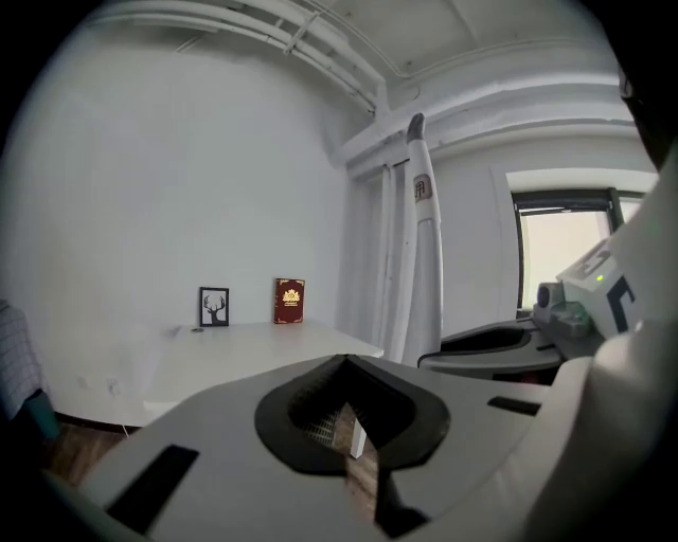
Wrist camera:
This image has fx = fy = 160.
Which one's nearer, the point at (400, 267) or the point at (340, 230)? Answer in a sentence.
Depth-wise, of the point at (400, 267) and the point at (340, 230), the nearer is the point at (400, 267).
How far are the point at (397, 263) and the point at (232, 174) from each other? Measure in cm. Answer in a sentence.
The direct distance between the point at (397, 263) and the point at (232, 174) works out to 114.1 centimeters.
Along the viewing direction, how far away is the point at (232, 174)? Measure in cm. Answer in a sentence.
The camera is separated from the point at (232, 174) by 71.0 centimeters.
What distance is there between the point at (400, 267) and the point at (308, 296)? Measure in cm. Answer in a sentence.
From the point at (400, 267) to the point at (308, 296) it is 64.1 centimeters.
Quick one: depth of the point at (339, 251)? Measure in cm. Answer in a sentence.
The z-distance from the camera to the point at (339, 251) is 123.2 centimeters.
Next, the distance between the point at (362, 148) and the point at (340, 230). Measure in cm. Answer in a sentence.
As the crow flies, the point at (362, 148) to the point at (340, 230) is 62.8 centimeters.
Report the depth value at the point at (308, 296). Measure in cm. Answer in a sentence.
From the lens, the point at (308, 296) is about 107.1 centimeters away.
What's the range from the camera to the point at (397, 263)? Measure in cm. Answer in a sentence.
Looking through the camera, the point at (397, 263) is about 102.5 centimeters away.
